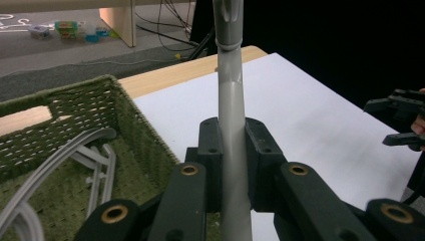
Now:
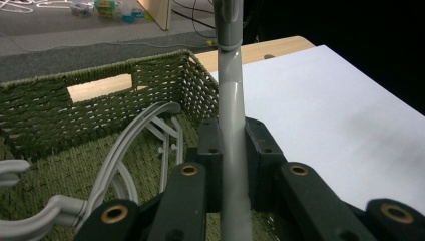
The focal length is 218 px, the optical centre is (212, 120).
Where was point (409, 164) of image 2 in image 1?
[354, 162]
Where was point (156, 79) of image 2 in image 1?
[81, 107]
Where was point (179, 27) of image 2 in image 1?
[146, 43]
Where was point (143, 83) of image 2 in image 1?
[65, 113]
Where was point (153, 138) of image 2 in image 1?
[84, 167]
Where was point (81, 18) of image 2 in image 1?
[42, 41]
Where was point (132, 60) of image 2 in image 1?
[43, 92]
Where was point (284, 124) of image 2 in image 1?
hidden
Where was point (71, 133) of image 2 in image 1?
out of view
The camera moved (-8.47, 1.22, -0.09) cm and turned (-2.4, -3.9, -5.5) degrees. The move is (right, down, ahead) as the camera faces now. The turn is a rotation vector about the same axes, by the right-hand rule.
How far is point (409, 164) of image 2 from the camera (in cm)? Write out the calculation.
In image 1: (354, 162)
Lens distortion: small
Without the rotation = (354, 162) rotated by (2.4, 3.9, 5.5) degrees = (370, 169)
Shift in x = 370 - 409 = -39 px
Pixels from centre = 370 - 212 = 158 px
Depth = (focal length * move right - pixels from centre * move ahead) / shift = (218 * (-8.47) - 158 * (-0.09)) / (-39) = (-1846.46 - (-14.22)) / (-39) = -1832.24 / (-39) = 47.0 cm
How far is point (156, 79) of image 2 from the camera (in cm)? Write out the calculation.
In image 1: (81, 107)
Lens distortion: small
Without the rotation = (81, 107) rotated by (2.4, 3.9, 5.5) degrees = (102, 87)
Shift in x = 102 - 156 = -54 px
Pixels from centre = 102 - 212 = -110 px
Depth = (focal length * move right - pixels from centre * move ahead) / shift = (218 * (-8.47) - (-110) * (-0.09)) / (-54) = (-1846.46 - 9.9) / (-54) = -1856.36 / (-54) = 34.4 cm
